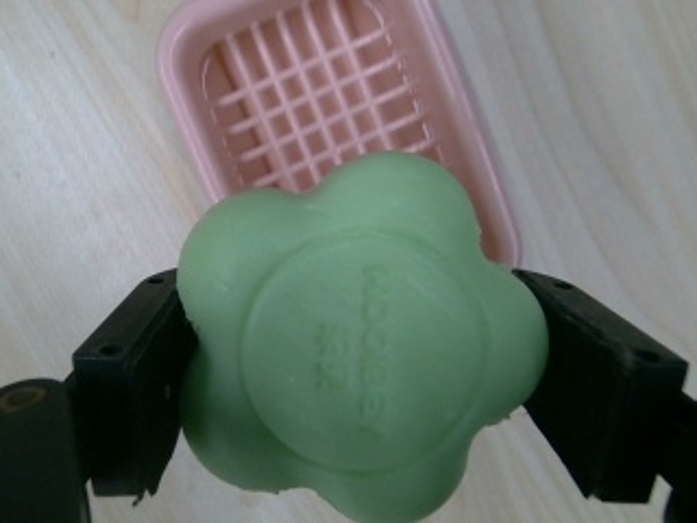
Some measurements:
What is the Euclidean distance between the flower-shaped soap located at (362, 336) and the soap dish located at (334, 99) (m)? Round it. Roughly 0.11m.
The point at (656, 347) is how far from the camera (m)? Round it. Roughly 0.07m.
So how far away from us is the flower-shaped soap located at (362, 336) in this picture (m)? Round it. Roughly 0.07m.
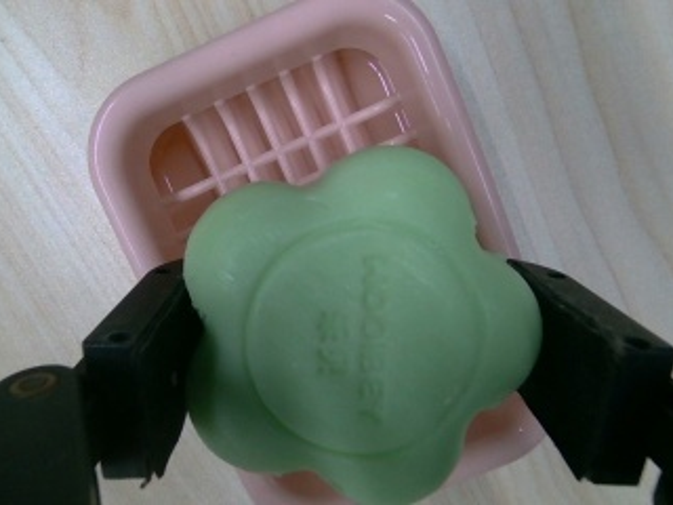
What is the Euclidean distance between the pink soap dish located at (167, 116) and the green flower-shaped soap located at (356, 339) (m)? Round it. Roughly 0.07m.
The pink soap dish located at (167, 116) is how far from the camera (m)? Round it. Roughly 0.11m.
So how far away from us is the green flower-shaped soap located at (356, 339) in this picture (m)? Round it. Roughly 0.07m.
